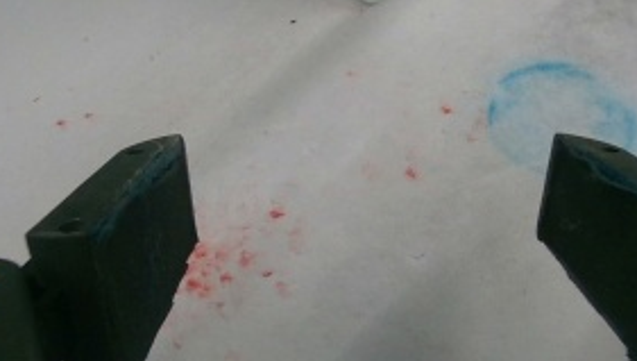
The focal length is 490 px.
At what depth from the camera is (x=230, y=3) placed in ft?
0.76

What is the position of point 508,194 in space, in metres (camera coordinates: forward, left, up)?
(0.147, -0.058, -0.004)

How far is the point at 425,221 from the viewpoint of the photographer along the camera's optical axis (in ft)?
0.48

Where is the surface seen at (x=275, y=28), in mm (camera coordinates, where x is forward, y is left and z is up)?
(214, 18, 65)

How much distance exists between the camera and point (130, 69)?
218mm

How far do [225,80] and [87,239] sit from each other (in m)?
0.14

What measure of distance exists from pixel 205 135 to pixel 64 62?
3.67 inches

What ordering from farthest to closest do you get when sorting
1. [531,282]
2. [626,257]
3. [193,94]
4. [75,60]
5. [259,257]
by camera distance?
[75,60], [193,94], [259,257], [531,282], [626,257]

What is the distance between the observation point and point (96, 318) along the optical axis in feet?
0.25

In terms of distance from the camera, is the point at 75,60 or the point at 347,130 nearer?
the point at 347,130

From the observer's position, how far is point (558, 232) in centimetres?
9.8

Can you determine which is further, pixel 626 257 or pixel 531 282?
pixel 531 282

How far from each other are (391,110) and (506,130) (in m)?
0.04

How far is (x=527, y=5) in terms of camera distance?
19.1 cm

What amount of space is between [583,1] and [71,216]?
193 millimetres

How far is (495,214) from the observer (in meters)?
0.14

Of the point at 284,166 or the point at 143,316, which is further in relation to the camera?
the point at 284,166

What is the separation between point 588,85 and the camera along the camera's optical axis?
0.16 meters

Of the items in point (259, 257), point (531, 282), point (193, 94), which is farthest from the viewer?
point (193, 94)

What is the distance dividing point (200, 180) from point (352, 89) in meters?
0.07

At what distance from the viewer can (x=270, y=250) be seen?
0.500 ft

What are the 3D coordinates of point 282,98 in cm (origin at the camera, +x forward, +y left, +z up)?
(18.9, 1.4, 3.1)

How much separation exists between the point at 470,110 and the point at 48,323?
13.9 cm
